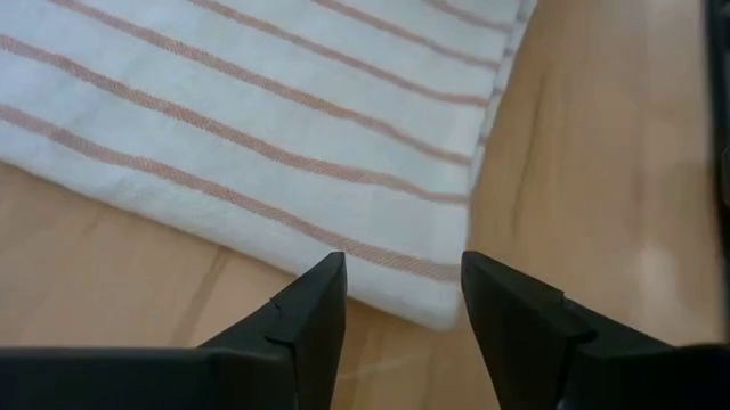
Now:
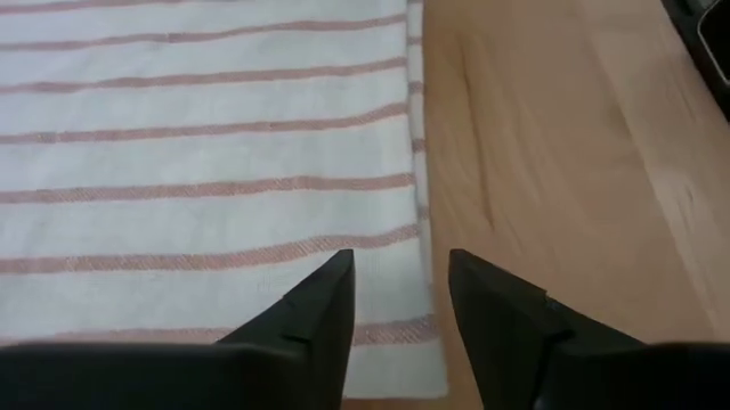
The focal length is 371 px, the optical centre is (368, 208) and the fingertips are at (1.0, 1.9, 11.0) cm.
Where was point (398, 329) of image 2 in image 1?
[428, 267]
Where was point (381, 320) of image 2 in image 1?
[416, 255]
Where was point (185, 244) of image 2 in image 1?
[265, 132]
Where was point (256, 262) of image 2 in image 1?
[323, 172]
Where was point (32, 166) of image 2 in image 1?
[148, 5]
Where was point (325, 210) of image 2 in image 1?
[394, 156]
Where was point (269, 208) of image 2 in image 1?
[347, 135]
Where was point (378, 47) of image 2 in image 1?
[479, 44]
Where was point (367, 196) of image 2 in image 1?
[430, 160]
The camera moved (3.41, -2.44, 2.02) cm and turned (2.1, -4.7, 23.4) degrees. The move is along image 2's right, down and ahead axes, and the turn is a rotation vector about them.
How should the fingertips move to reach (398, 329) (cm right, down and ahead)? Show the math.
Same point in image 1: (428, 267)
Lens distortion: small
Corrected for the turn = (428, 267) rotated by (-2.1, 4.7, -23.4) degrees = (481, 246)
Shift in x = 481 − 398 = 83 px
Pixels from centre = 481 − 368 = 113 px
Depth = (focal length × move right − pixels from centre × move ahead) / shift = (371 × 3.41 − 113 × 2.02) / 83 = (1265.11 − 228.26) / 83 = 1036.85 / 83 = 12.5 cm
Right of the camera = (x − centre x) × depth / focal length = (398 − 368) × 12.5 / 371 = 1.0 cm
Down from the camera = (y − centre y) × depth / focal length = (329 − 208) × 12.5 / 371 = 4.1 cm
Offset = (right, down, depth) − fingertips = (1.0, 4.1, 12.5) − (1.0, 1.9, 11.0) = (0.0, 2.2, 1.5) cm
Is that point where the fingertips would close? no
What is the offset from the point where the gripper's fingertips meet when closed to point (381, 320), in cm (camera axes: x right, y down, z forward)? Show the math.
Same point in image 1: (416, 255)
Lens distortion: small
Corrected for the turn = (416, 255) rotated by (-2.1, 4.7, -23.4) degrees = (465, 240)
Shift in x = 465 − 381 = 84 px
Pixels from centre = 465 − 368 = 97 px
Depth = (focal length × move right − pixels from centre × move ahead) / shift = (371 × 3.41 − 97 × 2.02) / 84 = (1265.11 − 195.94) / 84 = 1069.17 / 84 = 12.7 cm
Right of the camera = (x − centre x) × depth / focal length = (381 − 368) × 12.7 / 371 = 0.4 cm
Down from the camera = (y − centre y) × depth / focal length = (320 − 208) × 12.7 / 371 = 3.8 cm
Offset = (right, down, depth) − fingertips = (0.4, 3.8, 12.7) − (1.0, 1.9, 11.0) = (-0.6, 1.9, 1.7) cm
Is that point where the fingertips would close? no
